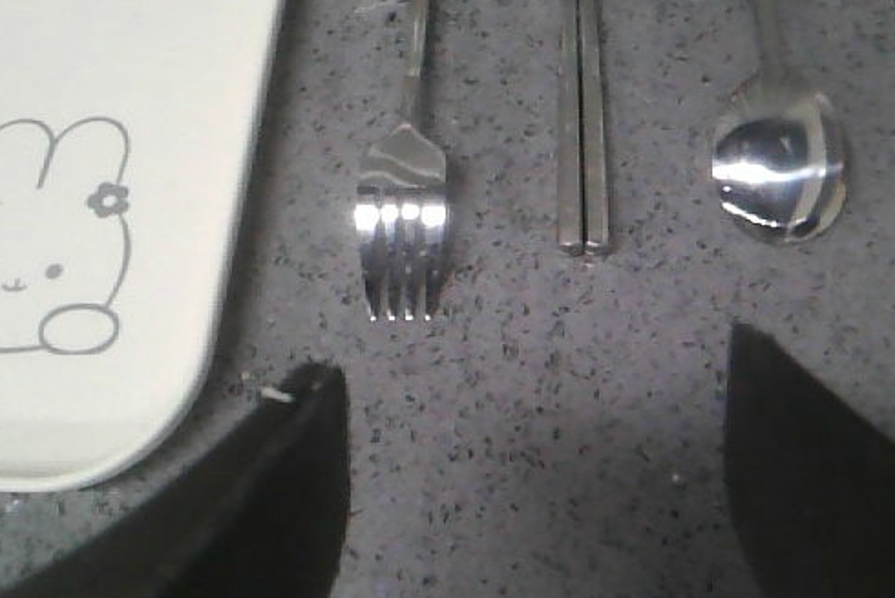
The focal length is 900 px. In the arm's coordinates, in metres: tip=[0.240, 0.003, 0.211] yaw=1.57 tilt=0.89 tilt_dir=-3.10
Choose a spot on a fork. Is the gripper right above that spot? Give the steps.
Fork: at (402, 205)
Going straight down, the gripper lands at: (576, 548)
Offset right in the image: about -0.042 m
Offset up in the image: about 0.085 m
Image right, in the arm's axes = (cos(yaw), sin(yaw)) = (cos(1.57), sin(1.57)) = (0.001, 1.000)
Image up, in the arm's axes = (-sin(yaw), cos(yaw)) = (-1.000, 0.001)
Move = offset right * image right + offset up * image up = -0.042 * (0.001, 1.000) + 0.085 * (-1.000, 0.001) = (-0.085, -0.042) m
Goal = tip + move = (0.240, 0.003) + (-0.085, -0.042) = (0.155, -0.039) m
Distance to move = sqrt((-0.085)^2 + (-0.042)^2) = 0.095 m
Lined up (within 0.02 m)? 0.095 >= 0.02, so no
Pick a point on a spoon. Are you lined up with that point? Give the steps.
Spoon: at (779, 141)
Going straight down, the gripper lands at: (576, 548)
Offset right in the image: about 0.062 m
Offset up in the image: about 0.105 m
Image right, in the arm's axes = (cos(yaw), sin(yaw)) = (cos(1.57), sin(1.57)) = (0.001, 1.000)
Image up, in the arm's axes = (-sin(yaw), cos(yaw)) = (-1.000, 0.001)
Move = offset right * image right + offset up * image up = 0.062 * (0.001, 1.000) + 0.105 * (-1.000, 0.001) = (-0.105, 0.062) m
Goal = tip + move = (0.240, 0.003) + (-0.105, 0.062) = (0.135, 0.065) m
Distance to move = sqrt((-0.105)^2 + 0.062^2) = 0.122 m
Lined up (within 0.02 m)? 0.122 >= 0.02, so no
